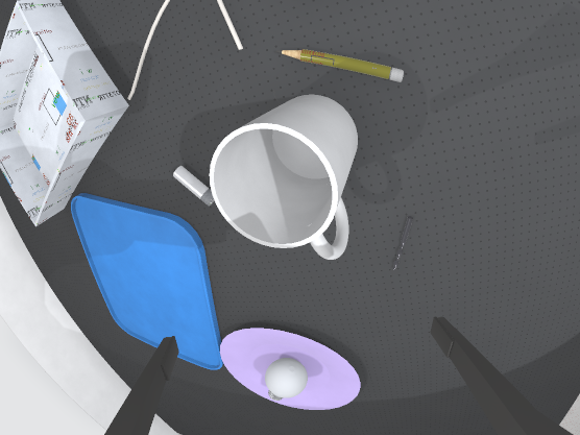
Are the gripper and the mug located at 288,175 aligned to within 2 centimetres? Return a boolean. False
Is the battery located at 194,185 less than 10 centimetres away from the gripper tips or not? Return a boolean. False
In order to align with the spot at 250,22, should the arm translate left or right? Left
